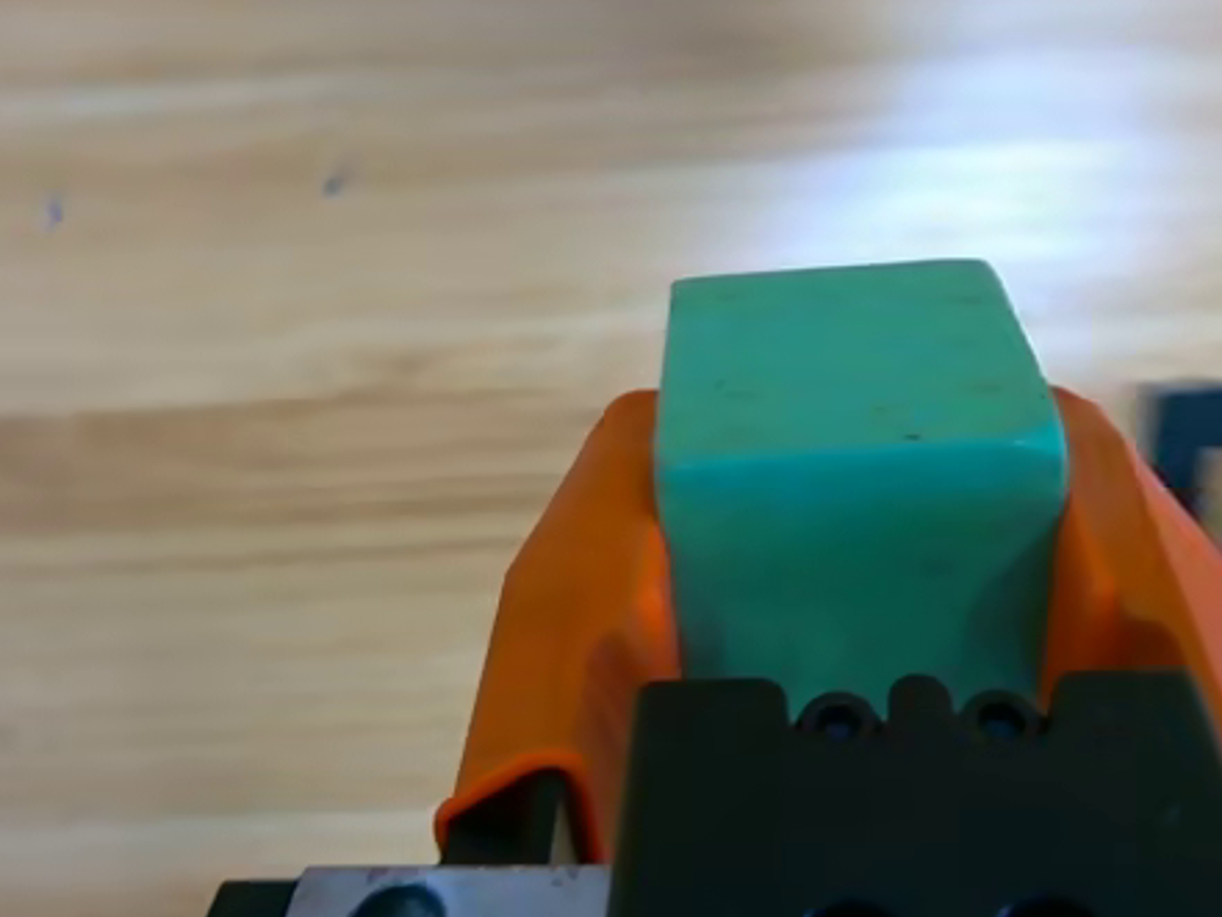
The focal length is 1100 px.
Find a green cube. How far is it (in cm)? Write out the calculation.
Position in the image: (854, 452)
Opposite edges: (661, 500), (1067, 473)
Span in the image = √((1067 − 661)² + (500 − 473)²) = 407 px
True span ≈ 3.9 cm
Depth = focal length × true span ÷ span in the image = 1100 × 3.9 ÷ 407 = 10.5 cm
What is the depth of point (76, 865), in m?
0.342
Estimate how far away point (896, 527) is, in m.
0.107
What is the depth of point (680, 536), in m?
0.108
